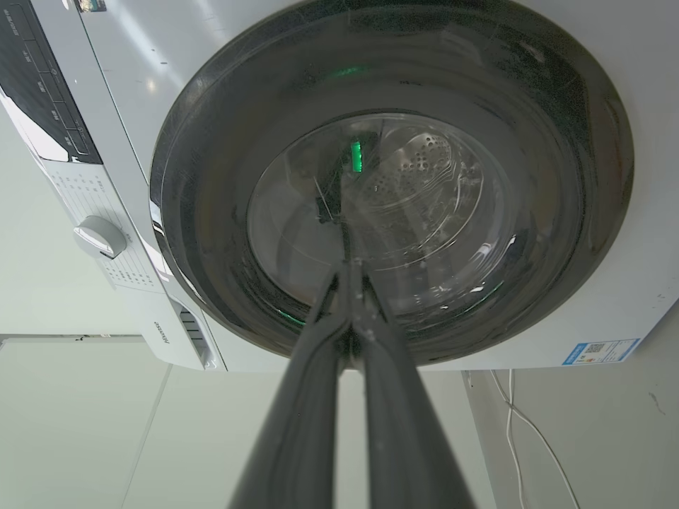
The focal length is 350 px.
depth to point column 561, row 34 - 26.2cm
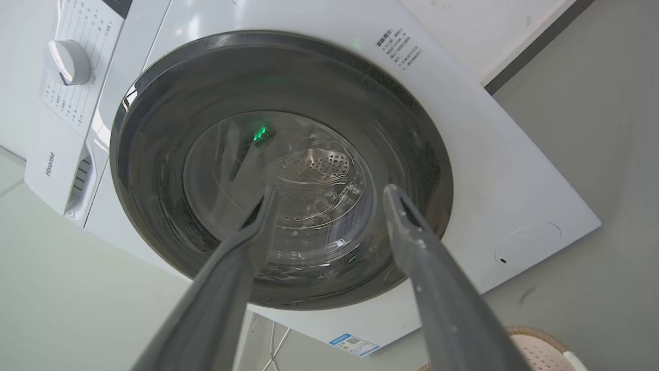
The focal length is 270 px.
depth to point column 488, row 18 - 77.7cm
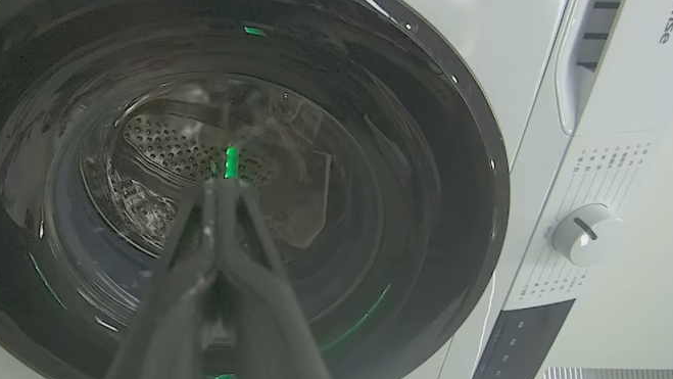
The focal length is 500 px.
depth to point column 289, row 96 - 40.4cm
